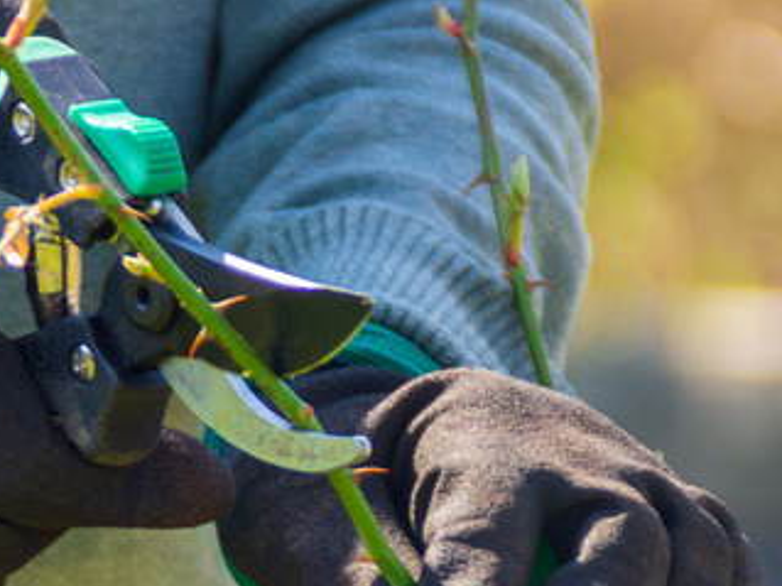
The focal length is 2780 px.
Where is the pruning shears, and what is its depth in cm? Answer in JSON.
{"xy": [131, 307], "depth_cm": 61.1}
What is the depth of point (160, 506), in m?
0.64
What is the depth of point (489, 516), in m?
0.61
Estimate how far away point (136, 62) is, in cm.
83.7
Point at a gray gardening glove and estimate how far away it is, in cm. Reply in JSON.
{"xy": [479, 555], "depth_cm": 60.9}
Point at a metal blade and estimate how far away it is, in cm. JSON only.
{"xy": [256, 420], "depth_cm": 59.1}
